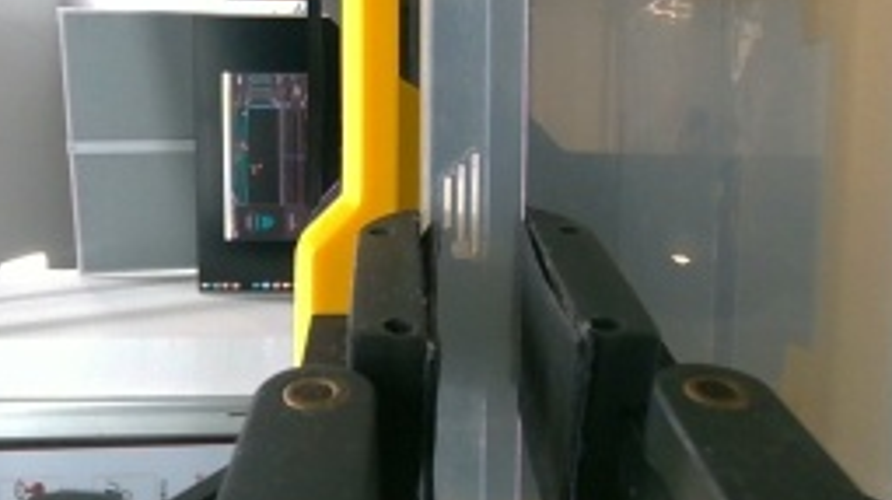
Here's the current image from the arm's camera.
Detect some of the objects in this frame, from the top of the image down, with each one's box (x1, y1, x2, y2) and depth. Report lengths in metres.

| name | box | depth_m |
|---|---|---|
| grey partition panel | [63, 14, 192, 140] | 1.874 |
| grey partition panel | [73, 150, 196, 273] | 1.936 |

